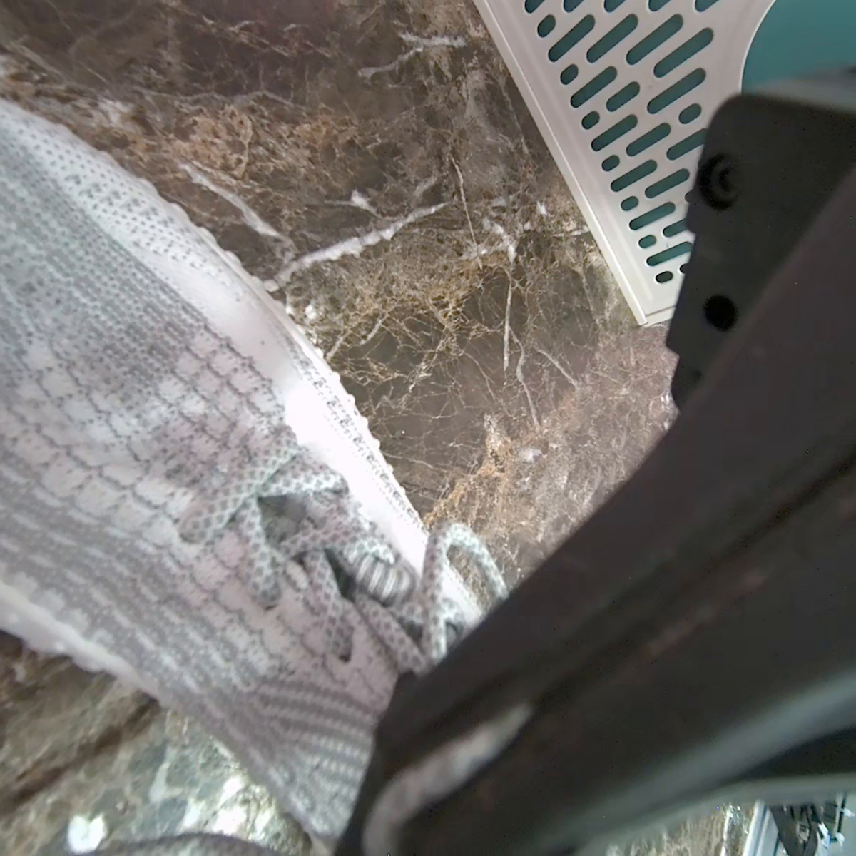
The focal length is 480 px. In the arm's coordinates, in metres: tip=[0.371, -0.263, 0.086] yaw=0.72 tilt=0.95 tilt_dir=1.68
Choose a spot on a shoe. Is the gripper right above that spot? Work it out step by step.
Shoe: at (80, 423)
Where the gripper would land: (291, 650)
Gap right in the picture ≈ -0.063 m
Gap up in the picture ≈ 0.050 m
Picture right, in the arm's axes = (cos(yaw), sin(yaw)) = (cos(0.72), sin(0.72)) = (0.752, 0.659)
Picture up, in the arm's axes = (-sin(yaw), cos(yaw)) = (-0.659, 0.752)
Move = gap right × picture right + gap up × picture up = -0.063 × (0.752, 0.659) + 0.050 × (-0.659, 0.752) = (-0.080, -0.004) m
New position = tip + move = (0.371, -0.263) + (-0.080, -0.004) = (0.291, -0.267) m
Length of the move = √((-0.080)² + (-0.004)²) = 0.080 m
Lined up (within 0.02 m)? 0.080 ≥ 0.02, so no
